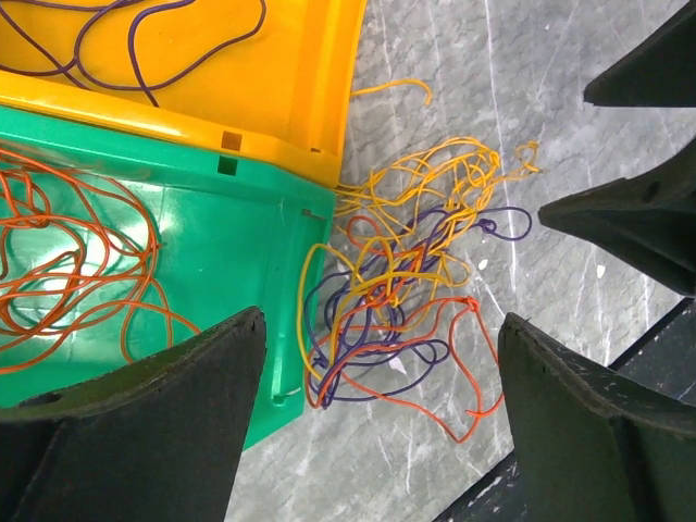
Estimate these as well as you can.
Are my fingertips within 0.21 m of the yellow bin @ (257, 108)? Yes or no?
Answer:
yes
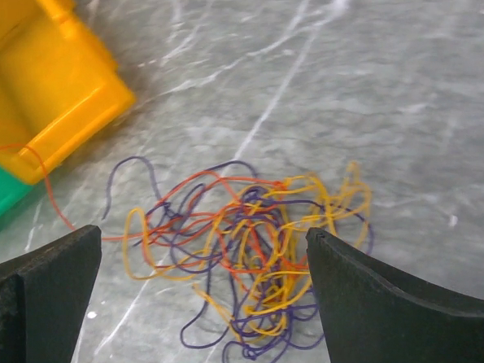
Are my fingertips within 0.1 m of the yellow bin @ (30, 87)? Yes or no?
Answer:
no
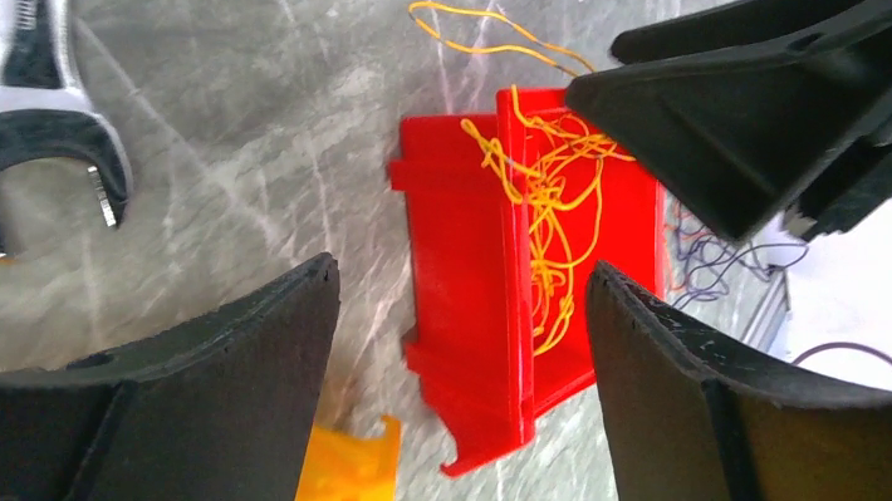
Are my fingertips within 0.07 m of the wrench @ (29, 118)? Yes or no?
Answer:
no
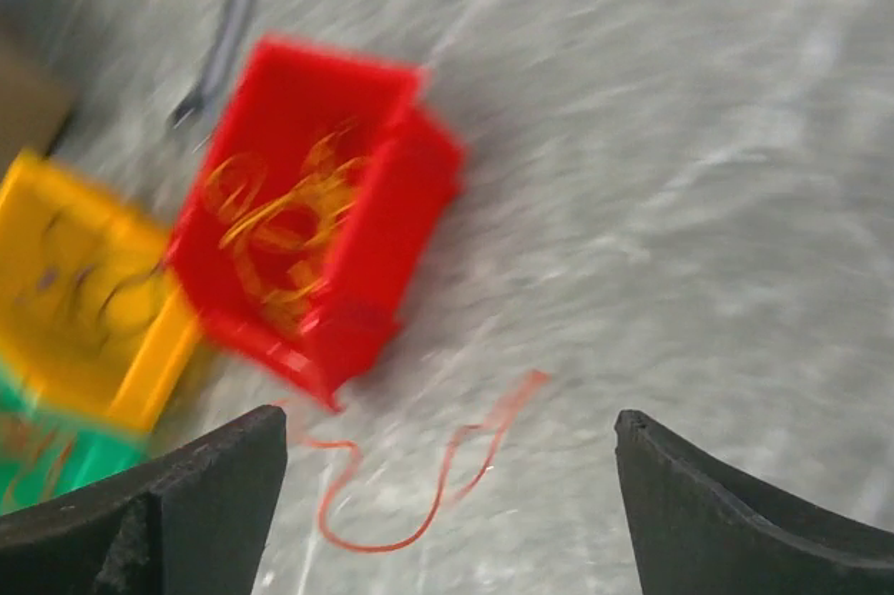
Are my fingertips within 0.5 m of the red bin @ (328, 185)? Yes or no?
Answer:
yes
